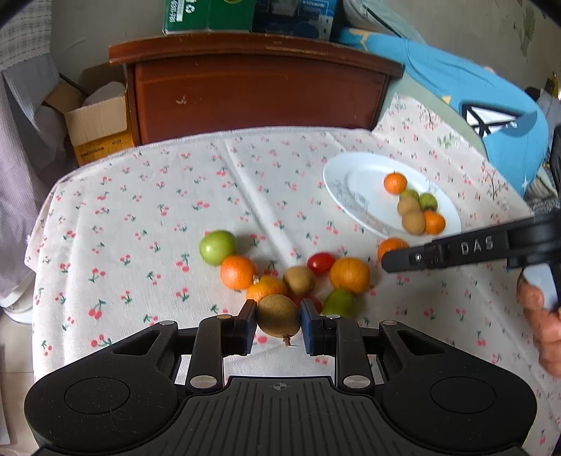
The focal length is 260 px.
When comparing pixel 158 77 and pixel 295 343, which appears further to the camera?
pixel 158 77

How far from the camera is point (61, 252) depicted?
193 mm

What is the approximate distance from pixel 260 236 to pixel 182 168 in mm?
152

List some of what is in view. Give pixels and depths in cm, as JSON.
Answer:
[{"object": "plate", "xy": [354, 182], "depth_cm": 33.4}, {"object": "cherry-print cloth", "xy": [140, 210], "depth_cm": 25.0}, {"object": "wooden headboard", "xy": [256, 95], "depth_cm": 34.8}]

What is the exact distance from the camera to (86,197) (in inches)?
9.83

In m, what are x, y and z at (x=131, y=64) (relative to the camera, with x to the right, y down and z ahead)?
(-0.193, -0.228, 0.237)

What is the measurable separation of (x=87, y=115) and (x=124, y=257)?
34.0cm

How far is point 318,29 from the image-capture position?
1.470 feet

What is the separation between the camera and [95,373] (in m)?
0.053

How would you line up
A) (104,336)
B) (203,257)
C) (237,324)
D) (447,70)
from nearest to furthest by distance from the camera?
(237,324)
(104,336)
(203,257)
(447,70)

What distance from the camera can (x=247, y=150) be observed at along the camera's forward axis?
1.169 feet

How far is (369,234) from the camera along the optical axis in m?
0.274

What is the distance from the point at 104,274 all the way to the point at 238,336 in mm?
164

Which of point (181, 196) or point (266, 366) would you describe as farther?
point (181, 196)

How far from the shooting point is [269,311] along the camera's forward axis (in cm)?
13.7

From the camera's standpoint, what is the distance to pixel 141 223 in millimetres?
238

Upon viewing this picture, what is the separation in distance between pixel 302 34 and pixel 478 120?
42.2cm

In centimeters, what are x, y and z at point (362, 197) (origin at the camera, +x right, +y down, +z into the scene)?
(10.2, -5.5, 31.4)
